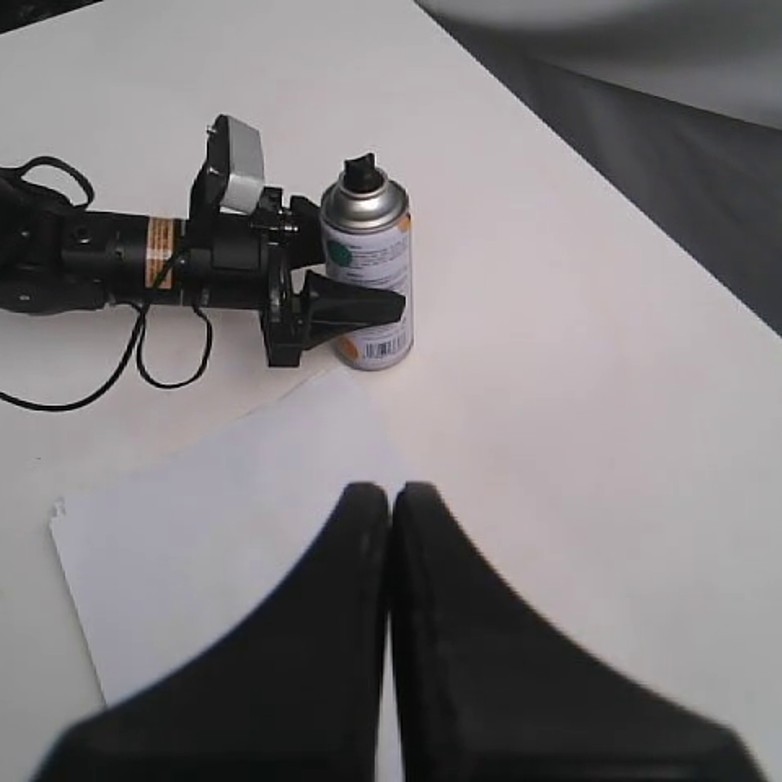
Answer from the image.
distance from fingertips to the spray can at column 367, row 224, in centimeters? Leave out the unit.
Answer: 37.9
